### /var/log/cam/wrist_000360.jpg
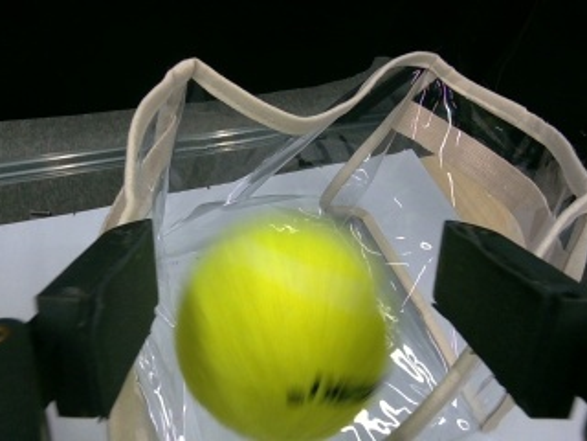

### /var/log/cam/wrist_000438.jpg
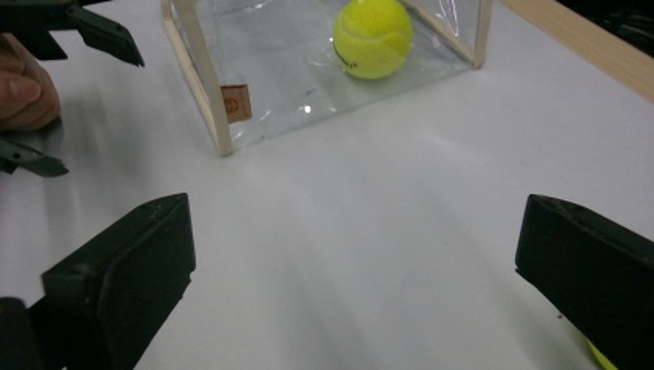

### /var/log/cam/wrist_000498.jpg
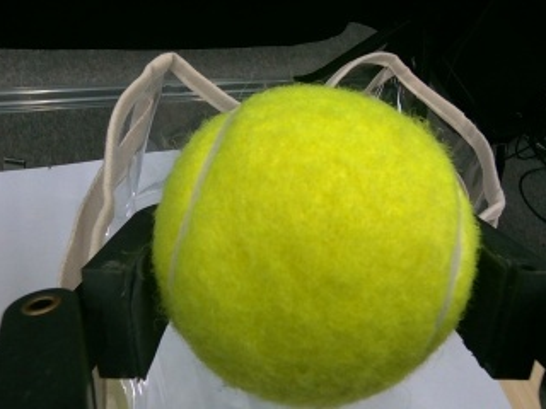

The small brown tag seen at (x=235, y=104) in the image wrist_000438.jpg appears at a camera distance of 22.7cm.
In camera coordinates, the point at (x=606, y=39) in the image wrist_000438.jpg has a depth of 36.8cm.
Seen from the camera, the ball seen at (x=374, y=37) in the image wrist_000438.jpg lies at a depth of 25.4cm.
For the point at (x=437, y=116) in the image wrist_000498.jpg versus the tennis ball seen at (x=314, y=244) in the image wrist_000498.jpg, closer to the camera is the tennis ball seen at (x=314, y=244) in the image wrist_000498.jpg.
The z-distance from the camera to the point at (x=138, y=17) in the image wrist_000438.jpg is 36.0cm.
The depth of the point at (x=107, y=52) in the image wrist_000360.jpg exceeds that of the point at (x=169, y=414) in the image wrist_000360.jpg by 71.3cm.
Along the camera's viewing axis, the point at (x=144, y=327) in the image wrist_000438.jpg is 6.5cm out.
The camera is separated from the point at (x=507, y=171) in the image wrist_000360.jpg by 29.4cm.
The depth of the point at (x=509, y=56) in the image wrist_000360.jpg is 123.2cm.
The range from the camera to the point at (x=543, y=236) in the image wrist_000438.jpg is 8.1cm.
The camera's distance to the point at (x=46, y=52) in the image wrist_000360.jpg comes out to 93.8cm.
